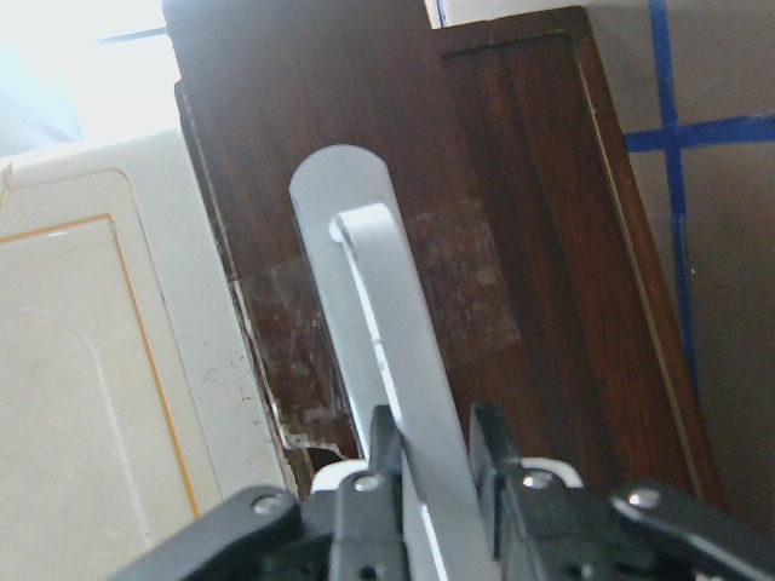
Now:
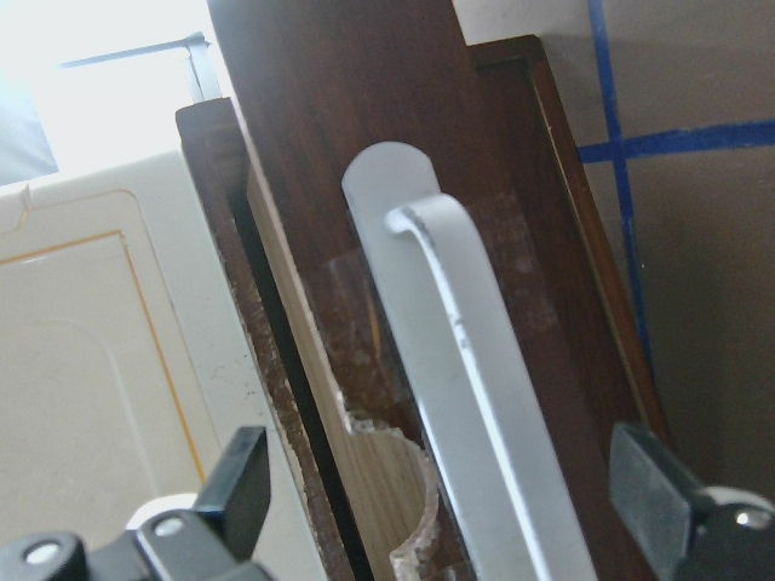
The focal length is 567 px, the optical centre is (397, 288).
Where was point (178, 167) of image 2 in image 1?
[175, 146]
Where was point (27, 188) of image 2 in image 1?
[9, 165]
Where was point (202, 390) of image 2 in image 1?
[194, 393]
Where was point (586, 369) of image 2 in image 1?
[623, 385]
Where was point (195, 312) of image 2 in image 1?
[188, 307]
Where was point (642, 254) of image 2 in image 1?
[693, 259]
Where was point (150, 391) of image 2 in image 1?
[137, 392]
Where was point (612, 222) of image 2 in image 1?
[659, 220]
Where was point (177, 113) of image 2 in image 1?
[174, 85]
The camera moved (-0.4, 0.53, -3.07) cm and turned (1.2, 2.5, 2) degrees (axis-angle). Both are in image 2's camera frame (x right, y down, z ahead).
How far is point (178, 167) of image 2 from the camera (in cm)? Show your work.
Match in image 1: (175, 146)
Lens distortion: small
With the camera's turn undone = (175, 146) rotated by (-1.2, -2.5, -2) degrees = (142, 164)
Parallax in x = 142 - 178 = -36 px
Pixels from centre = 142 - 397 = -255 px
Depth = (focal length * move right - pixels from centre * move ahead) / parallax = (567 * (-0.4) - (-255) * (-3.07)) / (-36) = (-226.8 - 782.85) / (-36) = -1009.65 / (-36) = 28.0 cm
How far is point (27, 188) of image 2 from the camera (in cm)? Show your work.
Match in image 1: (9, 165)
Lens distortion: small
With the camera's turn undone = (9, 165) rotated by (-1.2, -2.5, -2) degrees = (-31, 188)
Parallax in x = -31 - 27 = -58 px
Pixels from centre = -31 - 397 = -428 px
Depth = (focal length * move right - pixels from centre * move ahead) / parallax = (567 * (-0.4) - (-428) * (-3.07)) / (-58) = (-226.8 - 1313.96) / (-58) = -1540.76 / (-58) = 26.6 cm
